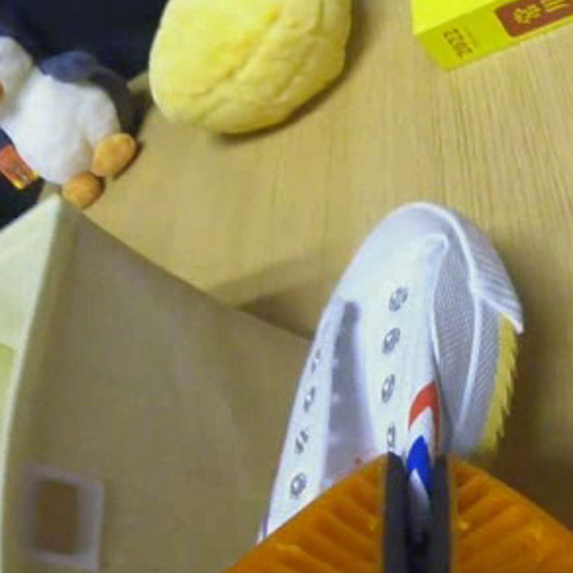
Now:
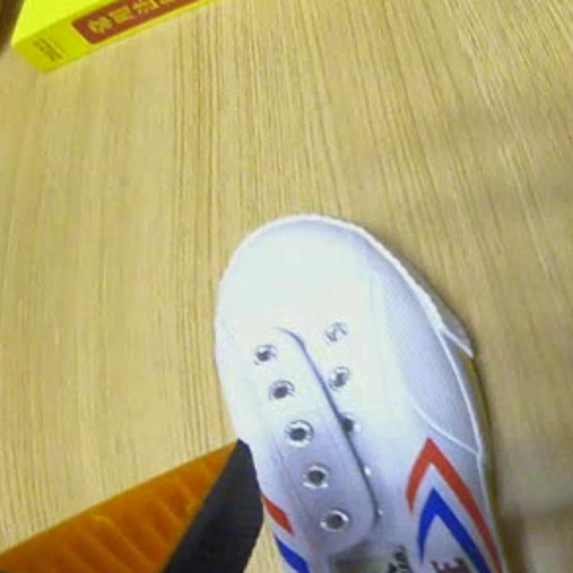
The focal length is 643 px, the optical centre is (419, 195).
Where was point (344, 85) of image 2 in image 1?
out of view
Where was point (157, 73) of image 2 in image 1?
out of view
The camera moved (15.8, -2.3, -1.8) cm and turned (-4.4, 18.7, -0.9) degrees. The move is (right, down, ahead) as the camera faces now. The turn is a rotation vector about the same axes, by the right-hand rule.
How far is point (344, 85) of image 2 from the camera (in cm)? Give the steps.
Same point in image 1: out of view, so can't triangulate
Depth by eye ~ 30.6 cm
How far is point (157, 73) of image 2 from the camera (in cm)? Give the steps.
Same point in image 1: out of view, so can't triangulate
Depth by eye ~ 35.5 cm
